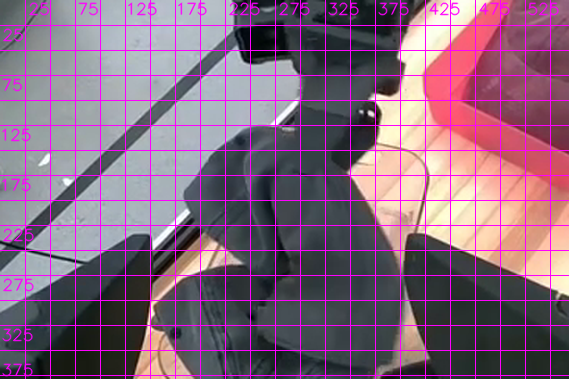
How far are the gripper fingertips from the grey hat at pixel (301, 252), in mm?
Approximately 210 mm.
